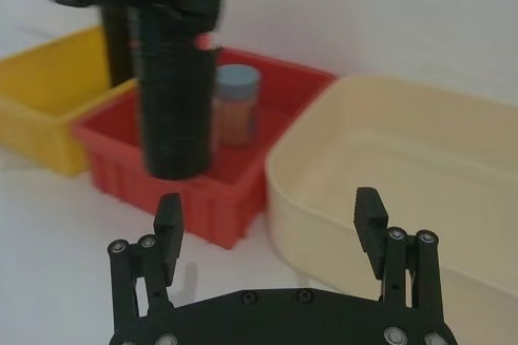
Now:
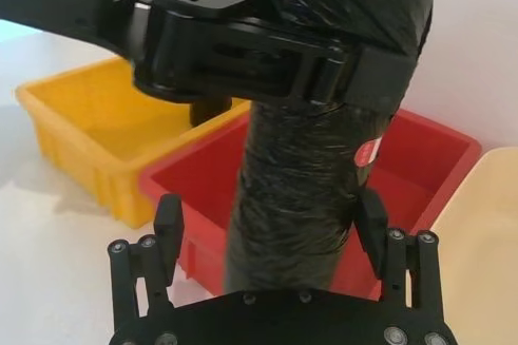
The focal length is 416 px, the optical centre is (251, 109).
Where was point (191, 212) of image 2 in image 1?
[114, 139]
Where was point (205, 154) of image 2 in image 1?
[122, 105]
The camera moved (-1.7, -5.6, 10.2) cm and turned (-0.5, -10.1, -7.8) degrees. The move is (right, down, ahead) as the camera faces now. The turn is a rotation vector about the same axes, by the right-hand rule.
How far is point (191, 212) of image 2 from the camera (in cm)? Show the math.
Same point in image 1: (114, 139)
Lens distortion: small
Without the rotation = (114, 139) rotated by (0.5, 10.1, 7.8) degrees = (189, 121)
Disparity in y = 121 − 212 = -91 px
Pixels from centre = 121 − 109 = 12 px
Depth = (focal length × move down − pixels from centre × move ahead) / disparity = (416 × (-5.6) − 12 × 10.2) / (-91) = (-2329.6 − 122.4) / (-91) = -2452 / (-91) = 26.9 cm
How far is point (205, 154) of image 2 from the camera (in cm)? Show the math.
Same point in image 1: (122, 105)
Lens distortion: small
Without the rotation = (122, 105) rotated by (0.5, 10.1, 7.8) degrees = (201, 90)
Disparity in y = 90 − 154 = -64 px
Pixels from centre = 90 − 109 = -19 px
Depth = (focal length × move down − pixels from centre × move ahead) / disparity = (416 × (-5.6) − (-19) × 10.2) / (-64) = (-2329.6 − (-193.8)) / (-64) = -2135.8 / (-64) = 33.4 cm
